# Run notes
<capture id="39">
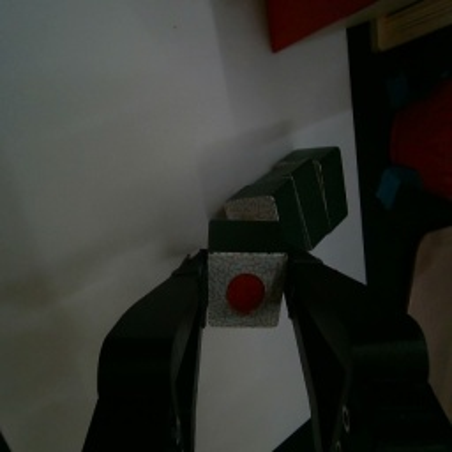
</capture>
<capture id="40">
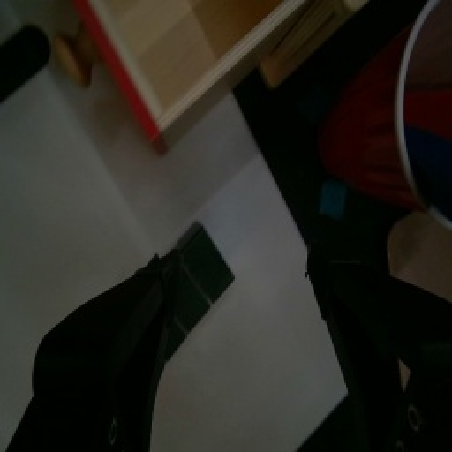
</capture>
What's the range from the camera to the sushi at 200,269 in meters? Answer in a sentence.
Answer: Along the camera's viewing axis, the sushi at 200,269 is 0.223 m out.
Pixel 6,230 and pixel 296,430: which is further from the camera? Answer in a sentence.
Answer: Seen from the camera, of pixel 6,230 and pixel 296,430 the further one is pixel 296,430.
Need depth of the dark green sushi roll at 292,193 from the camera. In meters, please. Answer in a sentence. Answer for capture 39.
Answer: Seen from the camera, the dark green sushi roll at 292,193 lies at a depth of 0.169 m.
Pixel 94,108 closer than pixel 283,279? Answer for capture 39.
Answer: No
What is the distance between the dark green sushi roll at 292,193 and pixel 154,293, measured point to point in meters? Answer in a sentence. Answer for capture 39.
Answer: The dark green sushi roll at 292,193 and pixel 154,293 are 0.103 m apart.
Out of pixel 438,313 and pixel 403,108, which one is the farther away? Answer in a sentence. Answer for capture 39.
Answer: Between pixel 438,313 and pixel 403,108, the object deeper in the scene is pixel 438,313.
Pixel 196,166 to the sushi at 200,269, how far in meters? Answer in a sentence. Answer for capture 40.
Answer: Measured point to point, pixel 196,166 and the sushi at 200,269 are 0.062 m apart.
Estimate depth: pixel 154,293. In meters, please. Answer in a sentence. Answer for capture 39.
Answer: Pixel 154,293 is at a depth of 0.096 m.
